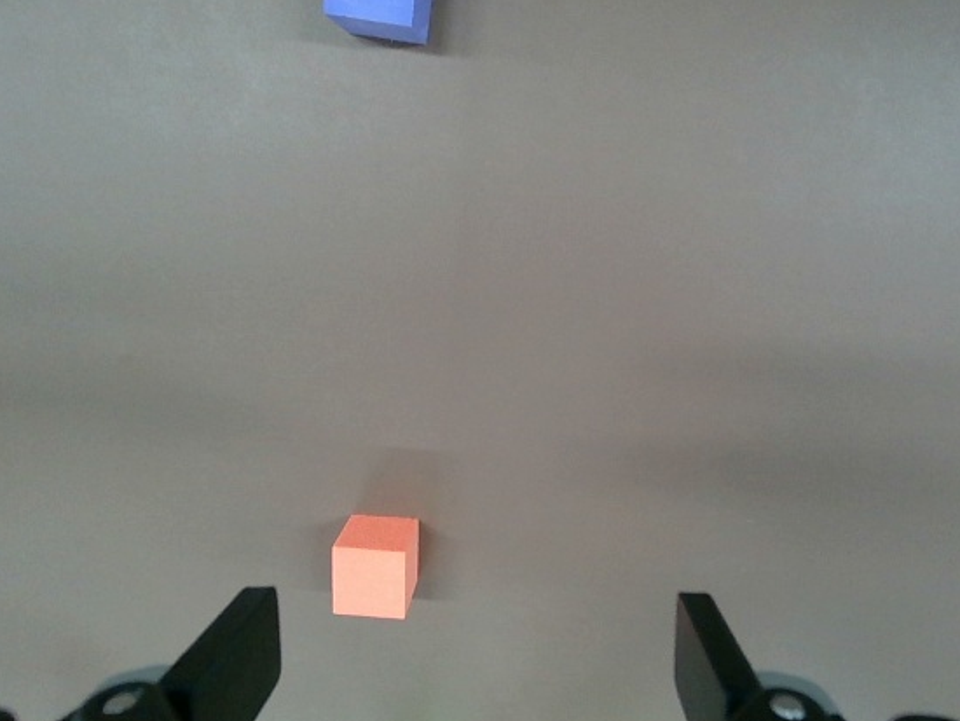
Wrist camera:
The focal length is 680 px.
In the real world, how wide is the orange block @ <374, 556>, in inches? 2.8 inches
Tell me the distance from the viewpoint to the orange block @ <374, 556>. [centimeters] 54.6 centimeters
